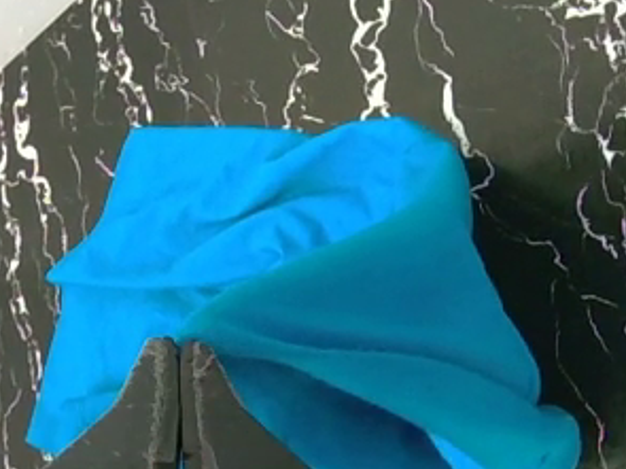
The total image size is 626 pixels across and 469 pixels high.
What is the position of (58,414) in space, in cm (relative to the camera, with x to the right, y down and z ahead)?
(-20.3, 14.4, 64.0)

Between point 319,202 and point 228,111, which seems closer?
point 319,202

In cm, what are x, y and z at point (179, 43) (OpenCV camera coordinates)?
(-10.5, -14.8, 64.2)

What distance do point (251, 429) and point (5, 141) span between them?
0.728 m

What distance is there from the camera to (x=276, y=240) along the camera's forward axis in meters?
0.519

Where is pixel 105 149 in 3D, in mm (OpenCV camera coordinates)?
(-173, -70, 675)

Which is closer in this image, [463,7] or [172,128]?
[463,7]

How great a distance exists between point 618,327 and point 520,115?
125 millimetres

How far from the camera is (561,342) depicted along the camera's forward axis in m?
0.447

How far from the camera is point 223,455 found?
9.1 centimetres

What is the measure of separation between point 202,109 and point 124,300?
15.4 centimetres

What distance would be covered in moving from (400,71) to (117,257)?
0.244 metres

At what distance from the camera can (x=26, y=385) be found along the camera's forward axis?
692 millimetres

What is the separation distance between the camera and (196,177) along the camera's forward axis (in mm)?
584

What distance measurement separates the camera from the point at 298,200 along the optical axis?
0.517 m

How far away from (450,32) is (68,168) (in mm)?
353

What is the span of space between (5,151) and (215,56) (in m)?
0.264

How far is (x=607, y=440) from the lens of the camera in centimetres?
42.7

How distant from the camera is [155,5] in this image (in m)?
0.665

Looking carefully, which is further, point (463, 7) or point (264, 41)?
point (264, 41)

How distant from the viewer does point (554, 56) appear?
18.58 inches
